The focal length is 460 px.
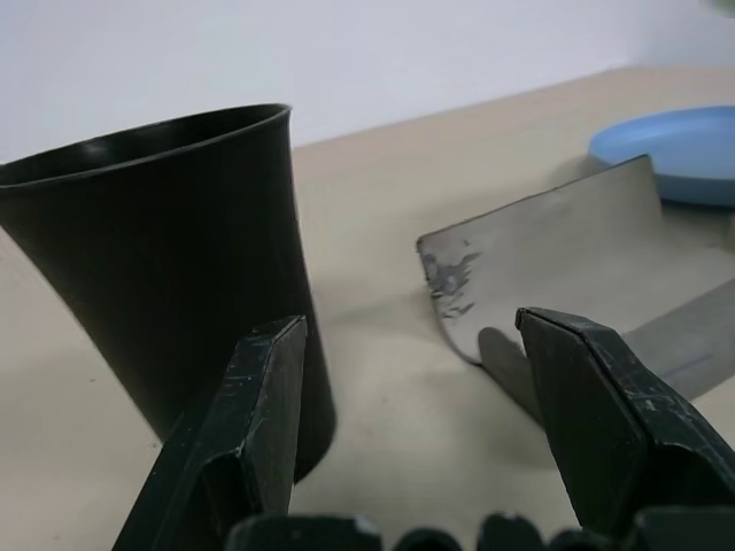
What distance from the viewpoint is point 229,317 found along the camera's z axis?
0.113 meters

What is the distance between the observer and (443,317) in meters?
0.190

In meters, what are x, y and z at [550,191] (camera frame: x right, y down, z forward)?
(0.080, -0.038, 0.199)

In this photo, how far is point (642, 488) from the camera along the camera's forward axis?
0.206 ft

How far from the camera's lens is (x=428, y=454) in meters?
0.147

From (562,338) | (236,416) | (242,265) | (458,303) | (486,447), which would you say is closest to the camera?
(236,416)

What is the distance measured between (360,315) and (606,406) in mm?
160

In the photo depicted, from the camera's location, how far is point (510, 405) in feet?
0.521

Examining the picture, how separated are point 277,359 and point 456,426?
0.310ft

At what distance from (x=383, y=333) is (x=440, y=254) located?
48 millimetres

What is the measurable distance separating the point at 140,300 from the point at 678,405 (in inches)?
4.09

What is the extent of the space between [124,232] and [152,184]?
12mm

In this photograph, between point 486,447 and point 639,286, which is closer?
point 486,447

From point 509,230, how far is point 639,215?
0.080 m

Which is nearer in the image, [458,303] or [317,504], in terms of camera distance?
[317,504]

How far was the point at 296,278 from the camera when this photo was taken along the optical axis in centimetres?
13.2

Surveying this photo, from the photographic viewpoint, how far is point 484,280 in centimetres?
19.5

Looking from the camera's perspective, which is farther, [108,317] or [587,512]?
[108,317]

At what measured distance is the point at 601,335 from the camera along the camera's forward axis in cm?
7.9

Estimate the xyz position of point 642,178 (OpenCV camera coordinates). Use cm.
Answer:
(13.4, -4.9, 21.8)

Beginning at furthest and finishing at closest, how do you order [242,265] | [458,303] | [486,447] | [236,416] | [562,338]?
[458,303]
[486,447]
[242,265]
[562,338]
[236,416]

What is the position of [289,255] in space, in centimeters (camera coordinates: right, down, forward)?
(-2.2, -0.6, 12.7)

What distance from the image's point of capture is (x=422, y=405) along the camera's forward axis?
16.6cm
